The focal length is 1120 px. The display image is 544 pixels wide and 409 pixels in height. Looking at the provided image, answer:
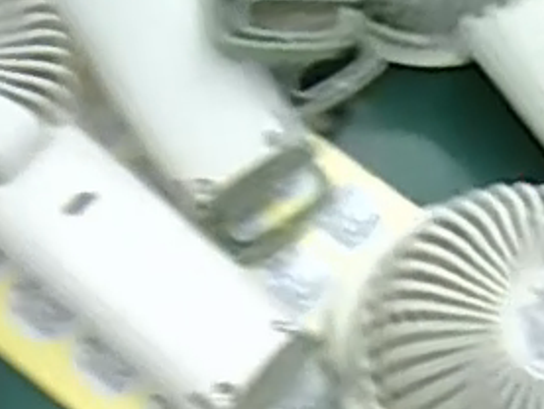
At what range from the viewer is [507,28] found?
34.2 cm

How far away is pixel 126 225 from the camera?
29.8 cm

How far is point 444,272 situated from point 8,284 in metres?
0.12

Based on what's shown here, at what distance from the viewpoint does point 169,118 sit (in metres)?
0.31

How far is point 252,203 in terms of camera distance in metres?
0.32

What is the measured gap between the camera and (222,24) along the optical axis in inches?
12.13

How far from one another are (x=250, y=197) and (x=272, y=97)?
29 millimetres

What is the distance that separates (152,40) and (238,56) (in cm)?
2.4

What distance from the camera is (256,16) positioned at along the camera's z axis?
0.31m

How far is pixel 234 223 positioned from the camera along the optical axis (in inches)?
12.67

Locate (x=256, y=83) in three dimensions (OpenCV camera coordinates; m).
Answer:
(-0.005, -0.033, 0.319)

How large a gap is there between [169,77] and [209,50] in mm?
13

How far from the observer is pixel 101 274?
29.2cm

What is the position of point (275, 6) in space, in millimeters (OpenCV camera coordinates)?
(0, -53, 309)

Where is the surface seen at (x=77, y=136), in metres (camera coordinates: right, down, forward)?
(-0.053, -0.019, 0.305)

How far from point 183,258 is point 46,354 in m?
0.05

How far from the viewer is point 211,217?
31.8cm
